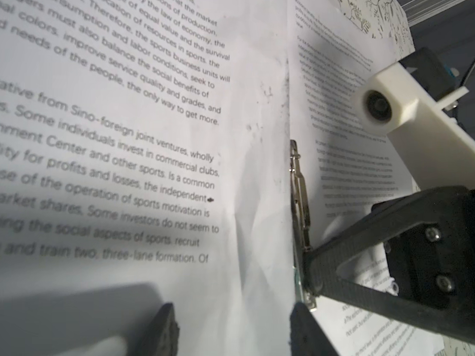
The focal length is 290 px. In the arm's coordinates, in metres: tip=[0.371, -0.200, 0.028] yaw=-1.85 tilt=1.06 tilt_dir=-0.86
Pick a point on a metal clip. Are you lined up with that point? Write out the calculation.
Metal clip: at (301, 220)
Going straight down, the gripper lands at: (196, 316)
Offset right in the picture ≈ 0.069 m
Offset up in the picture ≈ 0.039 m
Picture right, in the arm's axes = (cos(yaw), sin(yaw)) = (cos(-1.85), sin(-1.85)) = (-0.276, -0.961)
Picture up, in the arm's axes = (-sin(yaw), cos(yaw)) = (0.961, -0.276)
Move = offset right × picture right + offset up × picture up = 0.069 × (-0.276, -0.961) + 0.039 × (0.961, -0.276) = (0.018, -0.077) m
Goal = tip + move = (0.371, -0.200) + (0.018, -0.077) = (0.389, -0.277) m
Distance to move = √(0.018² + (-0.077)²) = 0.079 m
Lined up (within 0.02 m)? 0.079 ≥ 0.02, so no
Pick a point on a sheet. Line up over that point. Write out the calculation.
Sheet: at (55, 86)
Going straight down, the gripper lands at: (196, 316)
Offset right in the picture ≈ -0.058 m
Offset up in the picture ≈ 0.065 m
Picture right, in the arm's axes = (cos(yaw), sin(yaw)) = (cos(-1.85), sin(-1.85)) = (-0.276, -0.961)
Picture up, in the arm's axes = (-sin(yaw), cos(yaw)) = (0.961, -0.276)
Move = offset right × picture right + offset up × picture up = -0.058 × (-0.276, -0.961) + 0.065 × (0.961, -0.276) = (0.078, 0.038) m
Goal = tip + move = (0.371, -0.200) + (0.078, 0.038) = (0.449, -0.162) m
Distance to move = √(0.078² + 0.038²) = 0.087 m
Already lined up (within 0.02 m)? 0.087 ≥ 0.02, so no
